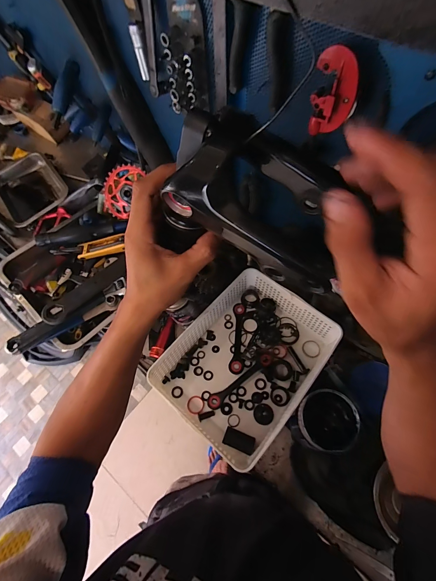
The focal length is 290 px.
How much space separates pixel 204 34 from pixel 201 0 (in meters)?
0.037

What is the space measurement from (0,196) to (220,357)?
0.845 m

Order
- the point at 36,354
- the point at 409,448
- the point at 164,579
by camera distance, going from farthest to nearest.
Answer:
the point at 36,354
the point at 409,448
the point at 164,579

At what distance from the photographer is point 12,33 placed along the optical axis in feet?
2.490

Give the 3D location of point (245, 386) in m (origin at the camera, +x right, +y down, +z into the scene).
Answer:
(0.057, 0.201, 0.589)

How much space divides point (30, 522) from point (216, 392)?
36.9cm

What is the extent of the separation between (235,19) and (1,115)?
1.074 m

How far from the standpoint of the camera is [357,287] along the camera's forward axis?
0.177 metres

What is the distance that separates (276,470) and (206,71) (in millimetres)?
721

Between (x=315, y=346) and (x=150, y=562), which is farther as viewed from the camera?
(x=315, y=346)

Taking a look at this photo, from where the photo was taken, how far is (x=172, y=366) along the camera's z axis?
609 millimetres

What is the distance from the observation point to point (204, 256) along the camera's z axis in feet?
0.899

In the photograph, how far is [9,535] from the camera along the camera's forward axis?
241mm

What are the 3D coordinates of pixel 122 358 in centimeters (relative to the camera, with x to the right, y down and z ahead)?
(-10.6, 7.6, 31.8)

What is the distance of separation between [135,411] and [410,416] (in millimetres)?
1363

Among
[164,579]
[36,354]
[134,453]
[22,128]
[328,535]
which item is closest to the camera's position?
[164,579]

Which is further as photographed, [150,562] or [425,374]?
[150,562]

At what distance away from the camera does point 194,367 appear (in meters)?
0.613

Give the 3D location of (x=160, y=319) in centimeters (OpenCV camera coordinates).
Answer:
(-13.8, 7.2, 68.6)

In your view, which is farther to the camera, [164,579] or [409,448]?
[409,448]

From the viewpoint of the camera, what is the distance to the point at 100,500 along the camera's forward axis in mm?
1369

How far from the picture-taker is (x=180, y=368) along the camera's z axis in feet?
2.003

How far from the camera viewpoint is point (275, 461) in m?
0.551
